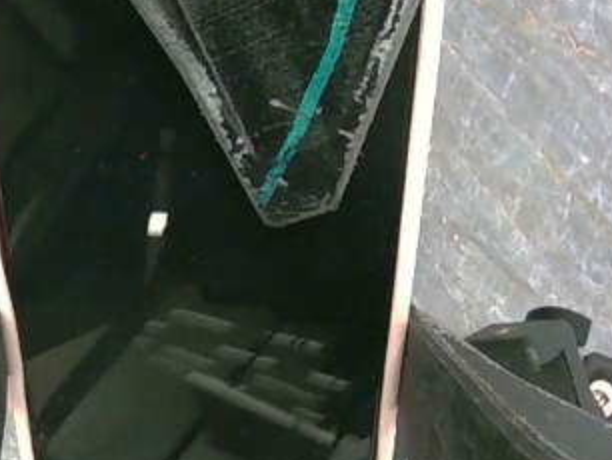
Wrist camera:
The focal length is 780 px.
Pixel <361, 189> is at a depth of 5 inches.
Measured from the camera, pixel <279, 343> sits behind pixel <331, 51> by 1 inch.
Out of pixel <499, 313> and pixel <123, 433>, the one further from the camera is pixel <499, 313>.
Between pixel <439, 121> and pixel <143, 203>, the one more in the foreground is pixel <143, 203>.
